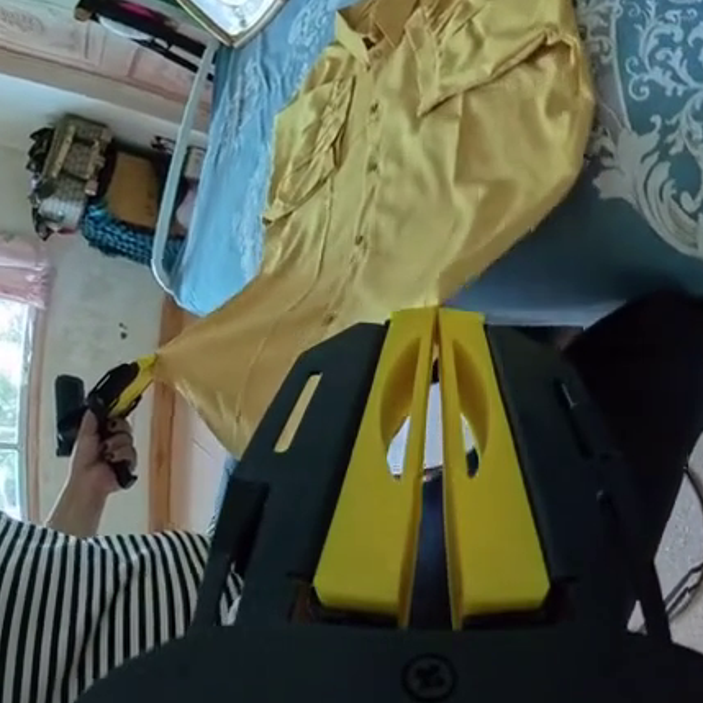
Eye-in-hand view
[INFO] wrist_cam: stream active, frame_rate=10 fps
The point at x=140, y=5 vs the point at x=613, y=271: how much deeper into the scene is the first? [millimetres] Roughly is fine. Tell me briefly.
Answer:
Roughly 1199 mm farther from the camera.
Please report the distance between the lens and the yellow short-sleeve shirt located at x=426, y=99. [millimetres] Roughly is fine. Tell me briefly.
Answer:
About 671 mm from the camera.
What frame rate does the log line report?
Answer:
10 fps
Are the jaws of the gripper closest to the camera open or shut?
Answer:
Shut at the tips
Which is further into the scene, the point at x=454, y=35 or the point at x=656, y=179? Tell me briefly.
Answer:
The point at x=454, y=35, I'd say.
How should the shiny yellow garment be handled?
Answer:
Grip it lightly by the edge and move it slowly so the thin fabric doesn't snag or tear.
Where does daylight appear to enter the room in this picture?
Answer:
Through the window on the left
